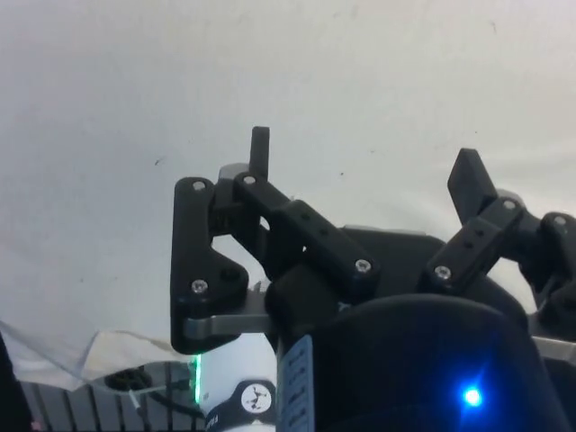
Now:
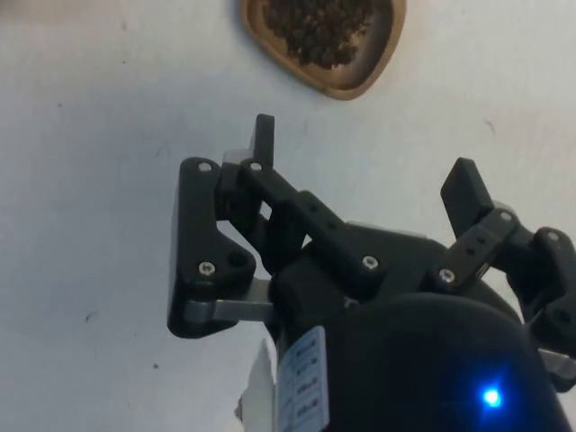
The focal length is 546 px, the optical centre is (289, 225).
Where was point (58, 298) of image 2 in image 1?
[144, 145]
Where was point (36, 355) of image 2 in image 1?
[115, 197]
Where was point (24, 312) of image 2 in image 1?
[113, 156]
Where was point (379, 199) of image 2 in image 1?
[415, 78]
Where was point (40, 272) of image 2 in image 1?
[133, 120]
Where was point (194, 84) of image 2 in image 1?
out of view
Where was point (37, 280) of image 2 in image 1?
[129, 127]
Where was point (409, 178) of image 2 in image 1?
[441, 61]
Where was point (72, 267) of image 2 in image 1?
[160, 118]
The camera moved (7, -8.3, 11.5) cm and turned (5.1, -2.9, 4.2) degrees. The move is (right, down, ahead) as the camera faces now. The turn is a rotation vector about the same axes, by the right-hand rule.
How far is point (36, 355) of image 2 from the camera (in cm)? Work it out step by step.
Same point in image 1: (115, 197)
Lens distortion: small
Without the rotation = (115, 197) rotated by (-5.1, 2.9, -4.2) degrees = (145, 257)
Parallax in x = 145 - 36 = 109 px
Pixels from centre = 145 - 289 = -144 px
Depth = (focal length × move right - pixels from centre × move ahead) / parallax = (546 × 7 - (-144) × 11.5) / 109 = (3822 - (-1656)) / 109 = 5478 / 109 = 50.3 cm
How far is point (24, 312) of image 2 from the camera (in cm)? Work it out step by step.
Same point in image 1: (113, 156)
Lens distortion: small
Without the rotation = (113, 156) rotated by (-5.1, 2.9, -4.2) degrees = (141, 217)
Parallax in x = 141 - 24 = 117 px
Pixels from centre = 141 - 289 = -148 px
Depth = (focal length × move right - pixels from centre × move ahead) / parallax = (546 × 7 - (-148) × 11.5) / 117 = (3822 - (-1702)) / 117 = 5524 / 117 = 47.2 cm
